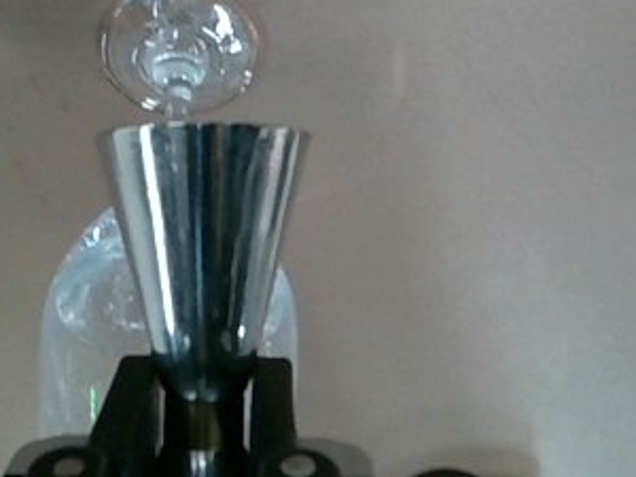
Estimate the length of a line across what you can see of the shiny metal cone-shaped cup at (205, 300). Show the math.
Physical size ≈ 4.9 cm
Endpoints: (205, 124), (205, 399)
Size in the image = 399 − 124 = 275 px
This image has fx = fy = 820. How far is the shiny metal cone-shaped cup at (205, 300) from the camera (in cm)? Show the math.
Distance from the camera = focal length × physical size ÷ size in the image = 820 × 4.9 ÷ 275 = 14.6 cm
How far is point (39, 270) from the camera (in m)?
0.45
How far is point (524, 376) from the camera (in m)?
0.55
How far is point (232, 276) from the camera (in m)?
0.14
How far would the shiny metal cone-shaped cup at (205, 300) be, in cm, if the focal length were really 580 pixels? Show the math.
Distance from the camera = focal length × physical size ÷ size in the image = 580 × 4.9 ÷ 275 = 10.3 cm
